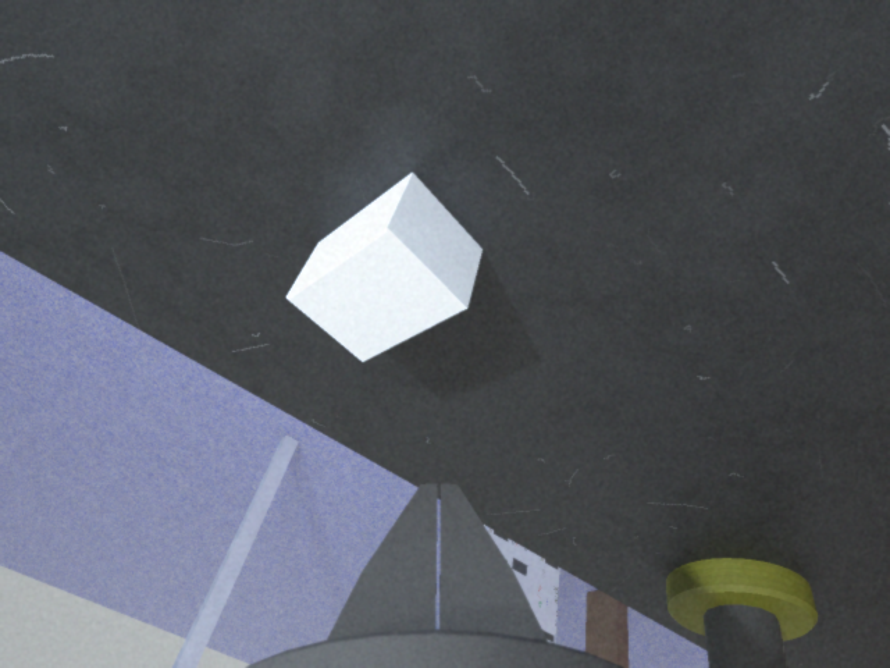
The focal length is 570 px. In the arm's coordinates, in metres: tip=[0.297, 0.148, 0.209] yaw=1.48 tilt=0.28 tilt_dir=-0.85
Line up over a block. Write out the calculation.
Block: at (388, 272)
Where the gripper would land: (499, 229)
Error right in the image ~ -0.034 m
Error up in the image ~ 0.003 m
Image right, in the arm's axes = (cos(yaw), sin(yaw)) = (cos(1.48), sin(1.48)) = (0.091, 0.996)
Image up, in the arm's axes = (-sin(yaw), cos(yaw)) = (-0.996, 0.091)
Move = error right * image right + error up * image up = -0.034 * (0.091, 0.996) + 0.003 * (-0.996, 0.091) = (-0.006, -0.034) m
Target = tip + move = (0.297, 0.148) + (-0.006, -0.034) = (0.291, 0.114) m
Length of the move = sqrt((-0.006)**2 + (-0.034)**2) = 0.035 m
Lined up to begin with (within 0.02 m)? 0.035 >= 0.02, so no
